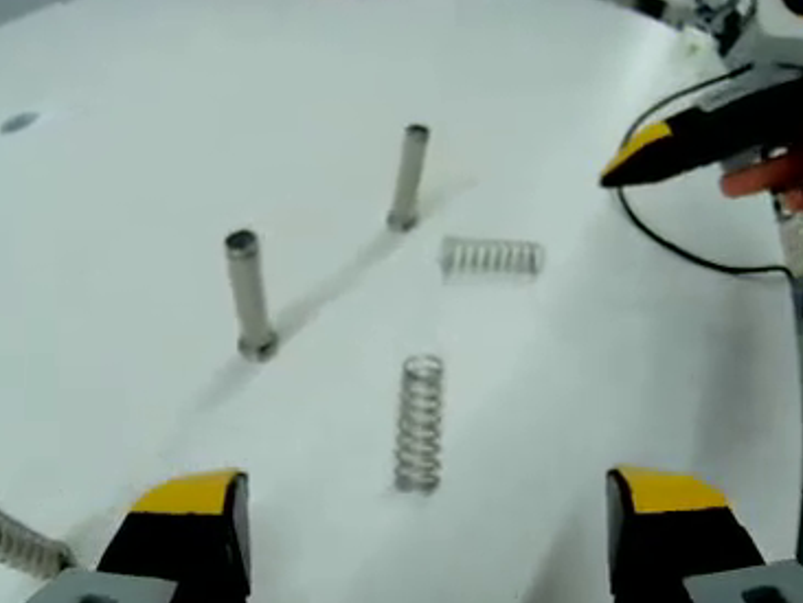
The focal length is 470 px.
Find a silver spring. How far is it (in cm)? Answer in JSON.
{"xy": [464, 257], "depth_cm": 24.1}
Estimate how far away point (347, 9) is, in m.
0.583
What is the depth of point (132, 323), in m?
0.175
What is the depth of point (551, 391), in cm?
18.8
